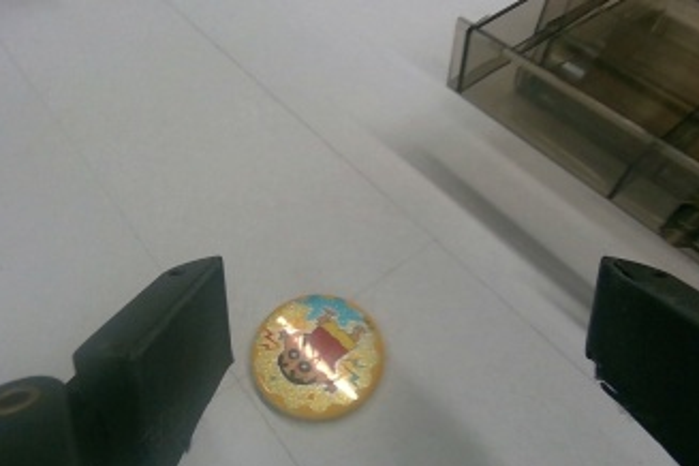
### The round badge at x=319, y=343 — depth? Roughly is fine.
16cm

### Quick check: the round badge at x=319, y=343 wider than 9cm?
no

